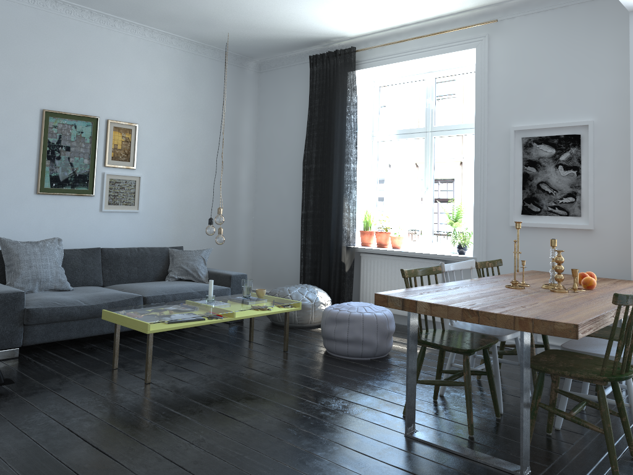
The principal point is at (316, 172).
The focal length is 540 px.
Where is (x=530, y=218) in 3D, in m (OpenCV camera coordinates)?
(1.87, 0.40, 4.77)

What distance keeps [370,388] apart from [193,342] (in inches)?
68.3

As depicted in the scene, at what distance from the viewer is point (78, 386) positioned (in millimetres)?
3396

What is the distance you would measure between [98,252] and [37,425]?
261 centimetres

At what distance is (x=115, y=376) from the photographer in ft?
11.9

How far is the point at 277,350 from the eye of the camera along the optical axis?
174 inches

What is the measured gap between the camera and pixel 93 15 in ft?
18.3

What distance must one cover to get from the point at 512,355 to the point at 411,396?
207cm

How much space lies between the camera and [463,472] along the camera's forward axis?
2.43 meters

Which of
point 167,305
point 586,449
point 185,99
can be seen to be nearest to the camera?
point 586,449

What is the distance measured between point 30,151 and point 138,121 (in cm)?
118

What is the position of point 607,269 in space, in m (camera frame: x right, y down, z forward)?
(2.31, 0.77, 4.33)

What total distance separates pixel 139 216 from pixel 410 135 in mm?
3157

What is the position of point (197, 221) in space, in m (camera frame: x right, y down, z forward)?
(-1.43, 0.59, 6.53)

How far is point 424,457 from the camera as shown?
2.56 metres

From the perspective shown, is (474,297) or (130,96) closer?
(474,297)

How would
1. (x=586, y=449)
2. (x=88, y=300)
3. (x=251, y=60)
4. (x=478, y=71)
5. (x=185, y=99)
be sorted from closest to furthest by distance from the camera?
1. (x=586, y=449)
2. (x=88, y=300)
3. (x=478, y=71)
4. (x=185, y=99)
5. (x=251, y=60)

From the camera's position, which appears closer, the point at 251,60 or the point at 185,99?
the point at 185,99

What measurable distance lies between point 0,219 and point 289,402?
10.9 ft

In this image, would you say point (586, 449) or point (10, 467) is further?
point (586, 449)

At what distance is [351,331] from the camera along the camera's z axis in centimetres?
425

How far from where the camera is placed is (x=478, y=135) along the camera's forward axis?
5121 mm

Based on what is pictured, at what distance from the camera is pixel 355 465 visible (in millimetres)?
2466
